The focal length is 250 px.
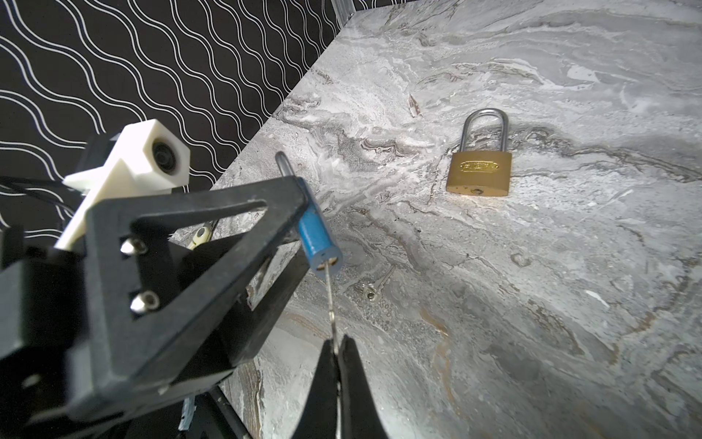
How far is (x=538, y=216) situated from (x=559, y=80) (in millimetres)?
179

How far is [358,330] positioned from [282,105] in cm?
44.4

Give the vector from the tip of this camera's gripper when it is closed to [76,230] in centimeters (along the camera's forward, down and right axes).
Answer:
(0.9, -4.4, -10.9)

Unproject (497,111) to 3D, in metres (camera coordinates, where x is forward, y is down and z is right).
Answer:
(0.287, -0.113, 0.186)

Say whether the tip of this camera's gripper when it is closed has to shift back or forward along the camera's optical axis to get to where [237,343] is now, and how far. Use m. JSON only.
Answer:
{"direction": "forward", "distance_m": 0.028}

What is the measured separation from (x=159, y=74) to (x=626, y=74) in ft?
2.046

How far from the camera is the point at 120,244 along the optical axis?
3.41 inches

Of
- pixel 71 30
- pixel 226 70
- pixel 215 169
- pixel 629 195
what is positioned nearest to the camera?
pixel 629 195

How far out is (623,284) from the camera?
0.596ft

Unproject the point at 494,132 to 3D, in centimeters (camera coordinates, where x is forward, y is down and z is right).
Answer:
(28.8, -8.9, 18.4)

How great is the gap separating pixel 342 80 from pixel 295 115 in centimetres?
11.0

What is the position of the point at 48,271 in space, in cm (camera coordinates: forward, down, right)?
(7.9, 1.8, -9.3)

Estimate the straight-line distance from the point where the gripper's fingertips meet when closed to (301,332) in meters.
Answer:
0.179

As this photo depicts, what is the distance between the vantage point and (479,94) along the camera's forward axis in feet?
1.064

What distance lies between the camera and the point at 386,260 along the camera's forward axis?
0.260 m

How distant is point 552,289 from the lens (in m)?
0.196

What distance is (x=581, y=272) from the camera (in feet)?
0.637

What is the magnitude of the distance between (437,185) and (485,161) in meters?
0.052

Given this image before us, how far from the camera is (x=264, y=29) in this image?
20.32 inches

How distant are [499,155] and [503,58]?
181mm

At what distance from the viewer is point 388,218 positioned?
11.18 inches

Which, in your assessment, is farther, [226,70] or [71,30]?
[226,70]

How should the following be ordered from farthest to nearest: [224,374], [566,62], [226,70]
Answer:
[226,70]
[566,62]
[224,374]

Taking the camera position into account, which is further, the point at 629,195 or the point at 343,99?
the point at 343,99

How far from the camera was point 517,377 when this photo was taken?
0.178 metres

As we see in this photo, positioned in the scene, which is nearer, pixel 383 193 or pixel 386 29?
pixel 383 193

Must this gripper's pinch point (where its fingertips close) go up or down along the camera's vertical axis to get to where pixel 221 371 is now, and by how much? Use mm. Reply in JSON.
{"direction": "down", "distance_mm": 19}
